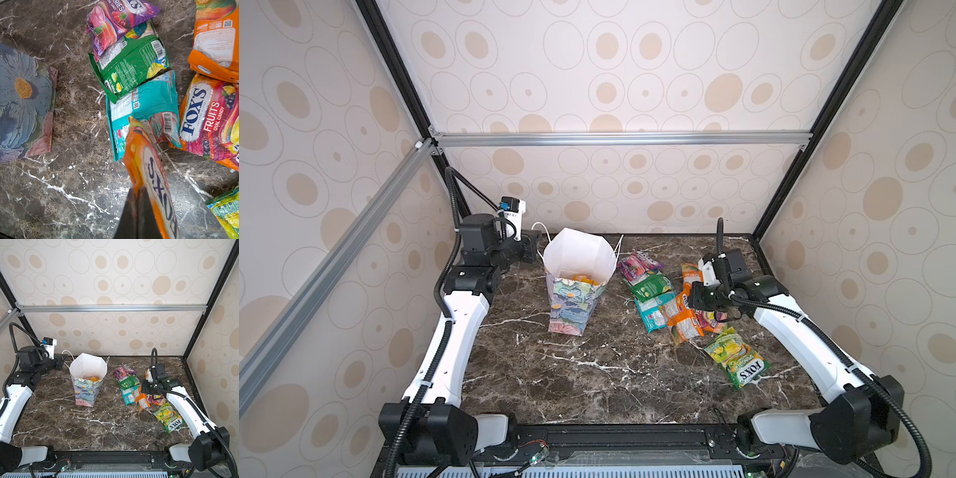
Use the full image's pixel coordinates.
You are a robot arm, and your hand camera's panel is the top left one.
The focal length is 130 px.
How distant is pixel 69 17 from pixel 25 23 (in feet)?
0.59

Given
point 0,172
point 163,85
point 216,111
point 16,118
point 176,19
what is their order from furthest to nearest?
point 0,172 > point 16,118 > point 176,19 > point 163,85 > point 216,111

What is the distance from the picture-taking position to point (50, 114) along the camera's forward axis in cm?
37.5

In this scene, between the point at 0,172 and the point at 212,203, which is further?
the point at 0,172

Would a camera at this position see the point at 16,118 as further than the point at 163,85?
Yes

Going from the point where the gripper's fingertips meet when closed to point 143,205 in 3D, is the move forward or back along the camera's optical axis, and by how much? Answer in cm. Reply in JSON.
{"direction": "back", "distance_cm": 2.1}

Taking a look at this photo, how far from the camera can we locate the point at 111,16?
0.26 metres

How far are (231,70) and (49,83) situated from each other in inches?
15.09

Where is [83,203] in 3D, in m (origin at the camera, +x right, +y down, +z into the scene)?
(-0.083, 0.190, 0.338)

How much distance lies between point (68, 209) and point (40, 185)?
0.11 m

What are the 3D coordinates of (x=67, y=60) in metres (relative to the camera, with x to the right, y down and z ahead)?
(-0.134, -0.146, 0.378)

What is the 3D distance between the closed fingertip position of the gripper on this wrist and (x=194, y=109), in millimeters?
174

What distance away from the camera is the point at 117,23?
25.7 centimetres

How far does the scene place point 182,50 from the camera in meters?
0.24

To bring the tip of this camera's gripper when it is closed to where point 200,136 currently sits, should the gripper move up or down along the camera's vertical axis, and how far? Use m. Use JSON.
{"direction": "up", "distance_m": 0.024}

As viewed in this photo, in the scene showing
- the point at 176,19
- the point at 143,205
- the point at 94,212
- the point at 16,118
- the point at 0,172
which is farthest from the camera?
the point at 0,172

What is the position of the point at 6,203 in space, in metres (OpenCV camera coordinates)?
(-0.342, 0.243, 0.469)

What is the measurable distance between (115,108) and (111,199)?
18.8cm

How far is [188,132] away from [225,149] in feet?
0.19

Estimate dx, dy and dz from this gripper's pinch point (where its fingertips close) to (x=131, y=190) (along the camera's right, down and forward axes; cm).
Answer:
(-0.5, -0.6, -0.6)

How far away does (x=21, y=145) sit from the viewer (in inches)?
12.03

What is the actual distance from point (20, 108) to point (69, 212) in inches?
10.10

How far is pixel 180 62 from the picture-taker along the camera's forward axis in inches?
9.66

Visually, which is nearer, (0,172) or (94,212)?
(94,212)

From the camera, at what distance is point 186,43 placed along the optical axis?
0.24 metres

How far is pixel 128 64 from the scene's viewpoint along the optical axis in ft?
0.84

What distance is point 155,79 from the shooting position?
23.9 cm
